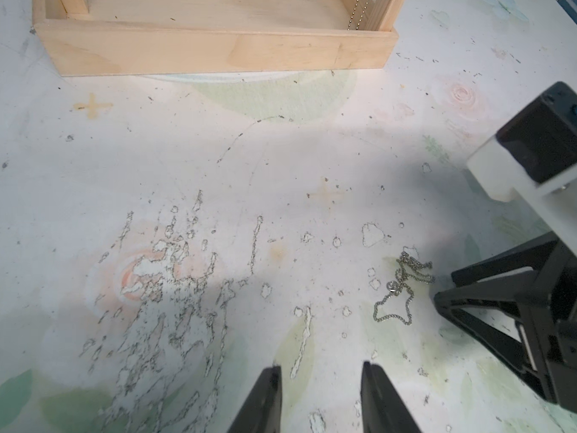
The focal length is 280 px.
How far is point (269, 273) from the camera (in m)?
0.19
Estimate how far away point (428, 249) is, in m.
0.24
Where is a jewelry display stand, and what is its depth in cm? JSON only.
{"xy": [147, 4], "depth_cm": 26.4}
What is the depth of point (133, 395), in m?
0.15
